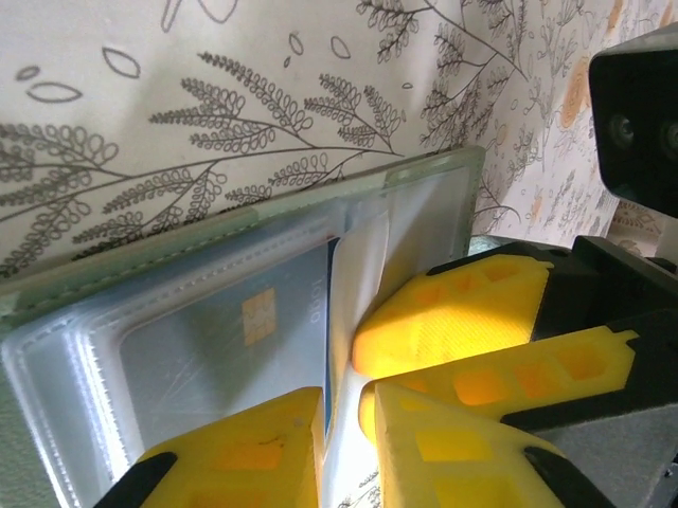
**Question:** What is the fingertip distance to the chip-bearing card @ column 228, row 339?
**Answer:** 33 mm

